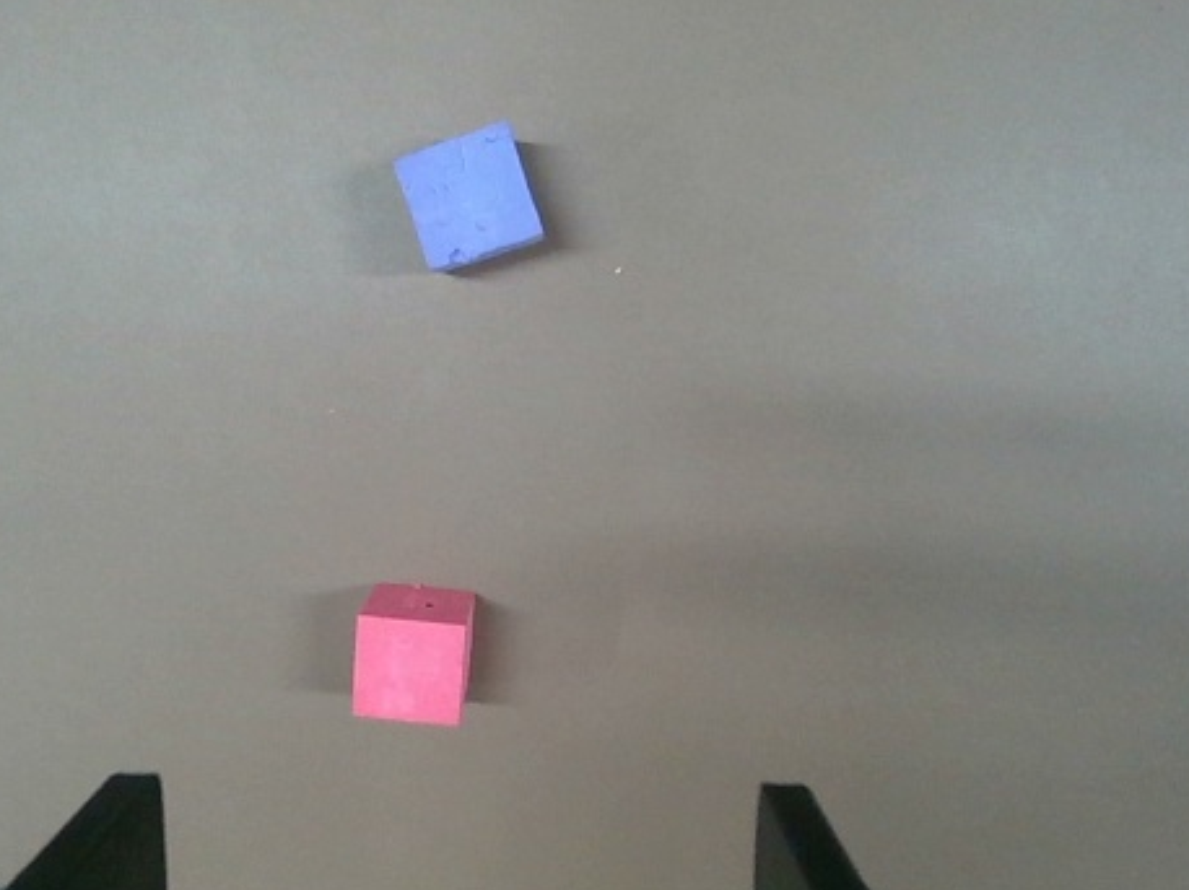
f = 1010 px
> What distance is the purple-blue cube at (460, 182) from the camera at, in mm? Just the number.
505
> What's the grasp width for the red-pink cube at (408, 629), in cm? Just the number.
6.1
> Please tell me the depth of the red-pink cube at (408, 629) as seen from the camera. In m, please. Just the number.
0.544
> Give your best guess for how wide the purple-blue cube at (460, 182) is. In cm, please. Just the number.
5.9
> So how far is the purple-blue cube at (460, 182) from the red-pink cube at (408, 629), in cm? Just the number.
23.6
